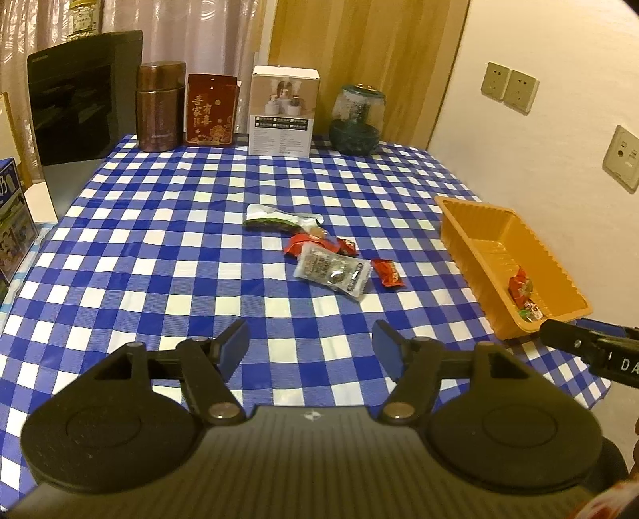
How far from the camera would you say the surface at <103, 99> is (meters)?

0.597 m

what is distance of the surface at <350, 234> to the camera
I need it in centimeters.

44.5 cm

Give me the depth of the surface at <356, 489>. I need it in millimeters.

38 mm

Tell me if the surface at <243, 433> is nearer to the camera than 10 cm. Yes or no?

yes

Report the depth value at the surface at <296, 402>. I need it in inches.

9.5 in

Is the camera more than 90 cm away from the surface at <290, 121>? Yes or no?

no

